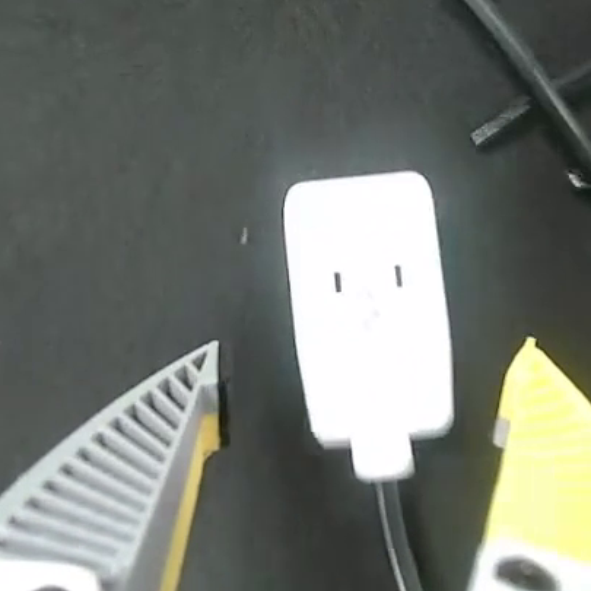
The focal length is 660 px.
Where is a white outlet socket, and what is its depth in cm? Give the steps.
Position in the image: (368, 304)
Endpoints: (356, 177), (386, 479)
Size in pixels = √((386 − 356)² + (479 − 177)²) = 303 px
Actual size ≈ 5.6 cm
Depth = focal length × actual size ÷ size in pixels = 660 × 5.6 ÷ 303 = 12.2 cm
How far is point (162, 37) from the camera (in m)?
0.148
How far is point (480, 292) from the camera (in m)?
0.141
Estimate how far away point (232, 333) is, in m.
0.140
